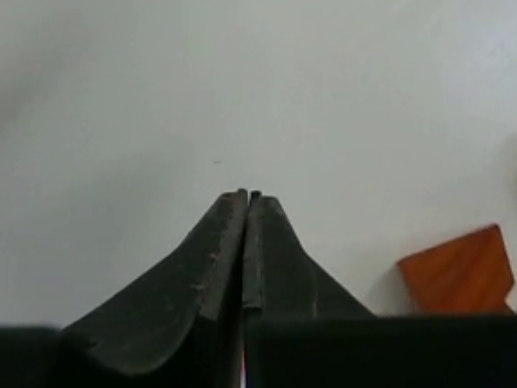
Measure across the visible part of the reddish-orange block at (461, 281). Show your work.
Physical size: about 3.9 cm
Opposite edges: (413, 297), (508, 266)
Size in the image = sqrt((508 - 413)^2 + (297 - 266)^2) = 100 px
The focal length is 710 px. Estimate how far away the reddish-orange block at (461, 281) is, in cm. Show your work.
Distance = focal length * physical size / size in the image = 710 * 3.9 / 100 = 27.7 cm
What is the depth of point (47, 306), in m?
0.261
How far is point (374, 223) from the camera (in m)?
0.264
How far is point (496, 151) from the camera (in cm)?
26.0
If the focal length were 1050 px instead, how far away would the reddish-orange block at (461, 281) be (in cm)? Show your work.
Distance = focal length * physical size / size in the image = 1050 * 3.9 / 100 = 41.0 cm
